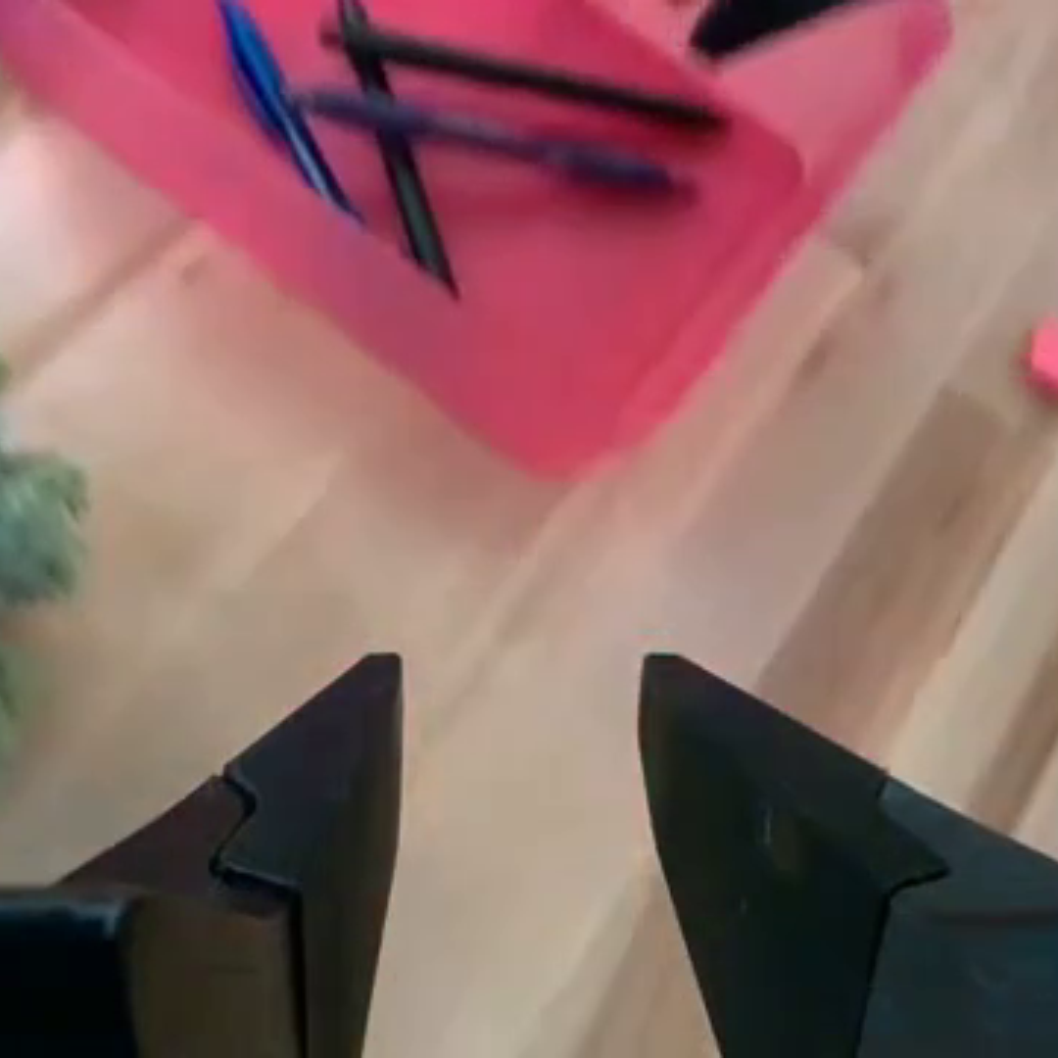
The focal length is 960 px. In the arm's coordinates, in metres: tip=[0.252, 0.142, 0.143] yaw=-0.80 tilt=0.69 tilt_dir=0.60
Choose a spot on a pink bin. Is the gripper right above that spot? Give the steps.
Pink bin: at (609, 280)
Spot straight below the gripper: (411, 797)
Error right in the image: about 0.064 m
Error up in the image: about 0.165 m
Image right, in the arm's axes = (cos(yaw), sin(yaw)) = (cos(-0.80), sin(-0.80)) = (0.697, -0.717)
Image up, in the arm's axes = (-sin(yaw), cos(yaw)) = (0.717, 0.697)
Move = error right * image right + error up * image up = 0.064 * (0.697, -0.717) + 0.165 * (0.717, 0.697) = (0.163, 0.069) m
Target = tip + move = (0.252, 0.142) + (0.163, 0.069) = (0.415, 0.211) m
Distance to move = sqrt(0.163^2 + 0.069^2) = 0.177 m
Lined up (within 0.02 m)? 0.177 >= 0.02, so no
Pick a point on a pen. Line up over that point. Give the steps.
Pen: at (598, 163)
Spot straight below the gripper: (411, 797)
Error right in the image: about 0.059 m
Error up in the image: about 0.205 m
Image right, in the arm's axes = (cos(yaw), sin(yaw)) = (cos(-0.80), sin(-0.80)) = (0.697, -0.717)
Image up, in the arm's axes = (-sin(yaw), cos(yaw)) = (0.717, 0.697)
Move = error right * image right + error up * image up = 0.059 * (0.697, -0.717) + 0.205 * (0.717, 0.697) = (0.188, 0.101) m
Target = tip + move = (0.252, 0.142) + (0.188, 0.101) = (0.440, 0.243) m
Distance to move = sqrt(0.188^2 + 0.101^2) = 0.213 m
Lined up before moving (within 0.02 m)? 0.213 >= 0.02, so no
